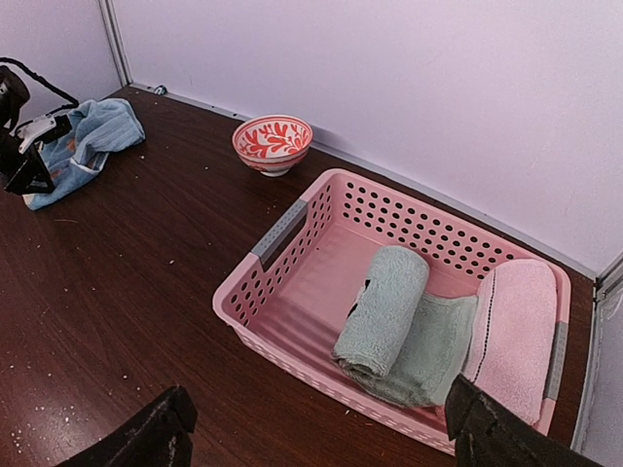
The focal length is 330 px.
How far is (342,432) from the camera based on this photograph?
26.3 centimetres

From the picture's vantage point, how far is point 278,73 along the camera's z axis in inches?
20.01

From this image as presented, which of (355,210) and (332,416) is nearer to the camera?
(332,416)

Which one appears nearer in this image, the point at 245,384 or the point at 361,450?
the point at 361,450

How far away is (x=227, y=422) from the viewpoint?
0.868ft

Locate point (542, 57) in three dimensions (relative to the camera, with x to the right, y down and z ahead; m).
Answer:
(0.259, -0.199, 0.279)

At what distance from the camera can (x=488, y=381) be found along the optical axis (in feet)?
0.736

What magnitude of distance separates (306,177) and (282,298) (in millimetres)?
201

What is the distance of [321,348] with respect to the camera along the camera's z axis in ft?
1.032

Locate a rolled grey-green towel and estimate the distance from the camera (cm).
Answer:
(384, 311), 28.4 cm

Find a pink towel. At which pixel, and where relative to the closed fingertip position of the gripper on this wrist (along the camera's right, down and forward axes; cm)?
(515, 326), offset (17.0, 2.7, 14.9)

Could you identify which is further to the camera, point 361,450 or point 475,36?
point 475,36

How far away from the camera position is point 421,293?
308 millimetres

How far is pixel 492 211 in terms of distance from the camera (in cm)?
45.0

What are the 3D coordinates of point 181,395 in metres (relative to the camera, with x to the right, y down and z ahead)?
(-0.041, 0.050, 0.087)

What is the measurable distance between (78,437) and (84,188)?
40.1 centimetres

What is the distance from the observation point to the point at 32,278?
348 mm

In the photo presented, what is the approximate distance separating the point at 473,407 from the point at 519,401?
0.181m

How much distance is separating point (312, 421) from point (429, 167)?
37.9 cm
